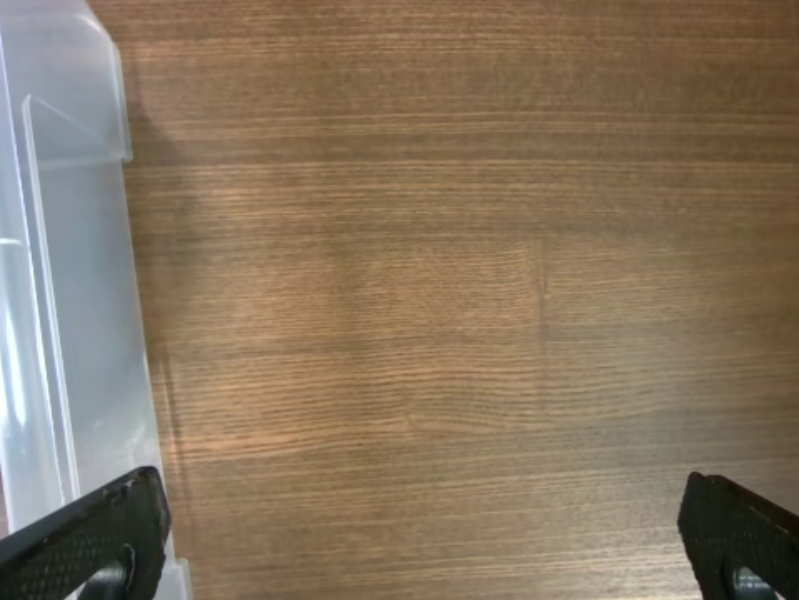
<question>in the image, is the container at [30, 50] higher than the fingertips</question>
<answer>Yes</answer>
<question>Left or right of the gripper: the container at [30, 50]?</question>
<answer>left</answer>
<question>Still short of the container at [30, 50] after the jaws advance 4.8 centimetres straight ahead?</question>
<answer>Yes</answer>
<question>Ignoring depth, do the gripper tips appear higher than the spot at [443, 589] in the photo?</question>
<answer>Yes</answer>
